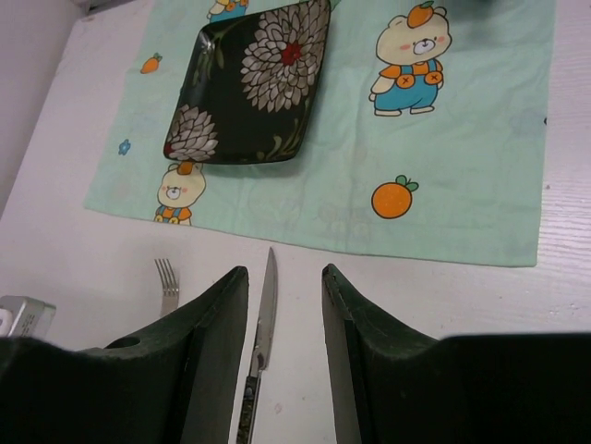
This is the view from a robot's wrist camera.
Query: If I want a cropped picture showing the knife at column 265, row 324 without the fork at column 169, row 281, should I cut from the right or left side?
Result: Left
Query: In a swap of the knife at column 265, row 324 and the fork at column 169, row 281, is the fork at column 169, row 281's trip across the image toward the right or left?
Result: Right
